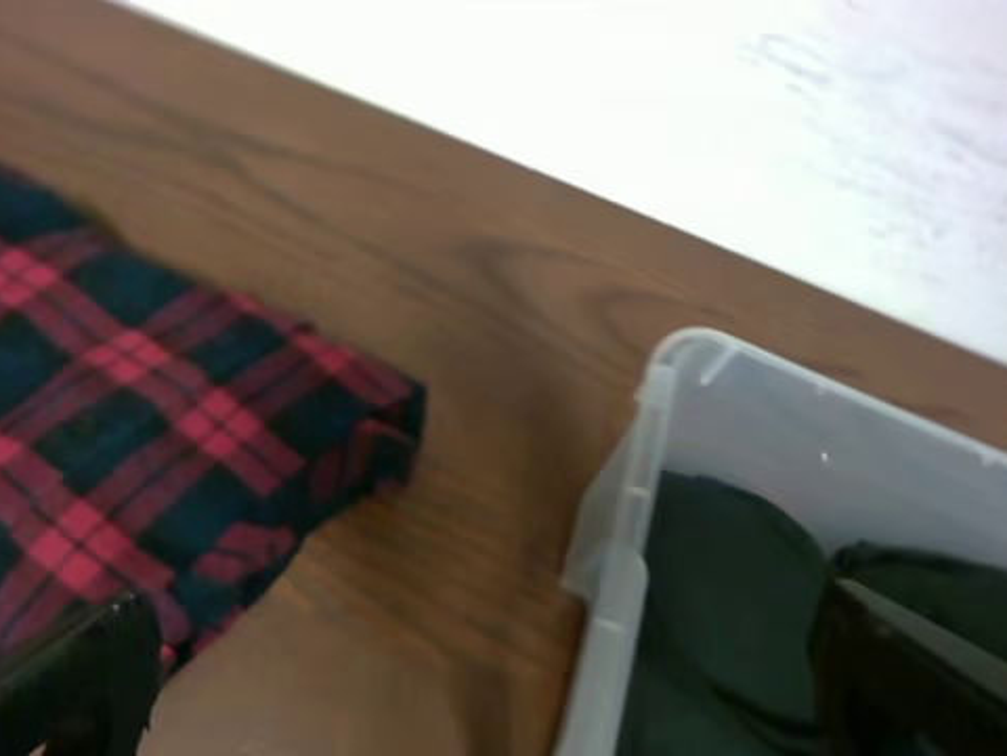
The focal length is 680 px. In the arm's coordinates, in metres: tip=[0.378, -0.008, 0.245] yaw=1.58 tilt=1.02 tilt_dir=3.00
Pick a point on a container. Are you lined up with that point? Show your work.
Container: pixel (747, 421)
Spot straight below the gripper: (335, 736)
Error right in the image ≈ 0.169 m
Error up in the image ≈ 0.127 m
Image right, in the arm's axes = (cos(yaw), sin(yaw)) = (cos(1.58), sin(1.58)) = (-0.009, 1.000)
Image up, in the arm's axes = (-sin(yaw), cos(yaw)) = (-1.000, -0.009)
Move = error right · image right + error up · image up = 0.169 · (-0.009, 1.000) + 0.127 · (-1.000, -0.009) = (-0.129, 0.168) m
Goal = tip + move = (0.378, -0.008) + (-0.129, 0.168) = (0.249, 0.160) m
Distance to move = √((-0.129)² + 0.168²) = 0.212 m
Lined up (within 0.02 m)? 0.212 ≥ 0.02, so no
